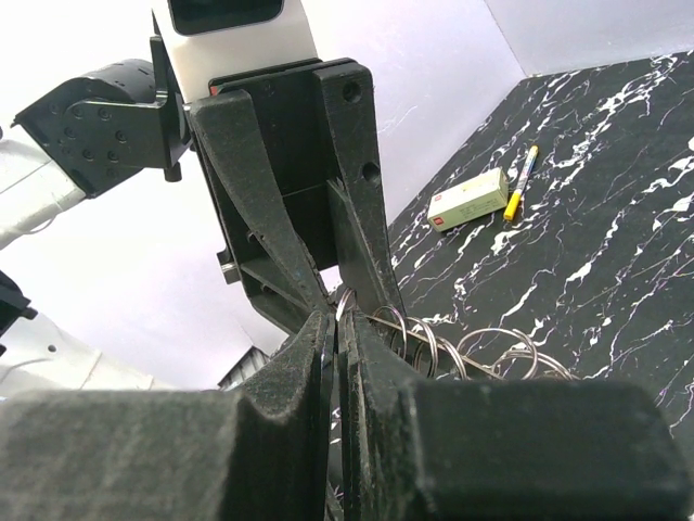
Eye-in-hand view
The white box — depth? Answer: 577 millimeters
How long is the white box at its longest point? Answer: 117 millimeters
